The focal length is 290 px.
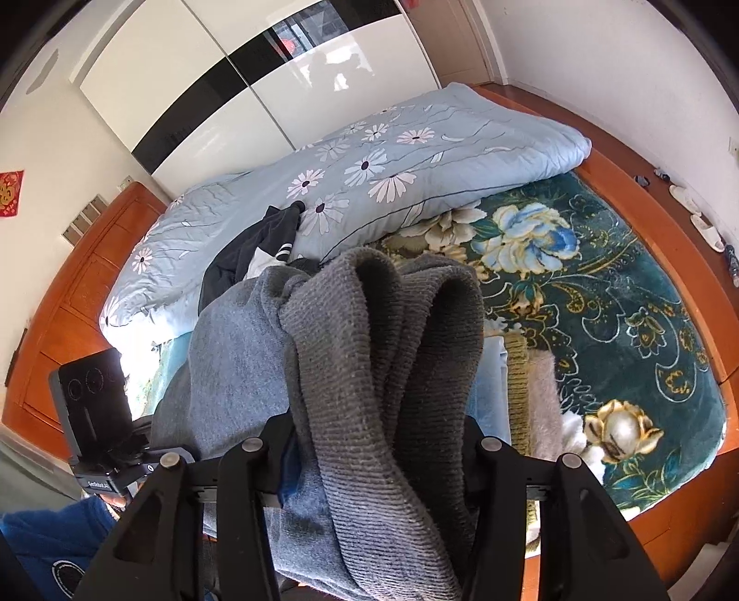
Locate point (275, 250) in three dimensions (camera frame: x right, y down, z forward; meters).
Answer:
(-0.231, -0.168, 0.665)

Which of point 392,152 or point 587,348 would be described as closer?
point 587,348

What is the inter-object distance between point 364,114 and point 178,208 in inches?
49.41

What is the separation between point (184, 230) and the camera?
46.39 inches

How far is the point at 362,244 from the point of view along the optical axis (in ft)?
2.040

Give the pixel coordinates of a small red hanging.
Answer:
(10, 192)

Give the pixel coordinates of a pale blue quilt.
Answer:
(393,170)

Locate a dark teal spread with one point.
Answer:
[623, 296]

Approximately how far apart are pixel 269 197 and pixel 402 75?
3.686 ft

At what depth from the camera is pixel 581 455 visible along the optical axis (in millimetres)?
240

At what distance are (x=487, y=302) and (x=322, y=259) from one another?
388 millimetres

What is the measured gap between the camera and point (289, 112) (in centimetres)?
136.6

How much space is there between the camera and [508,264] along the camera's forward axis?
43.4 cm

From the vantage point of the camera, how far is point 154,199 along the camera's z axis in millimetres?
1392

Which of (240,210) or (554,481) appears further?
(240,210)

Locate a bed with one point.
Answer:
(647, 323)

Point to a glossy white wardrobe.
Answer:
(221, 93)

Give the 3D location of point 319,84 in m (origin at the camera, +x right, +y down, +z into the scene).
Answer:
(-0.292, -1.388, 1.245)

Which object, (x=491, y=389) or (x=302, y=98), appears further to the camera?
(x=302, y=98)

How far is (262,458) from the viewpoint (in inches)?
2.94

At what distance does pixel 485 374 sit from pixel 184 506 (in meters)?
0.192

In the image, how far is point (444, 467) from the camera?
0.263 ft
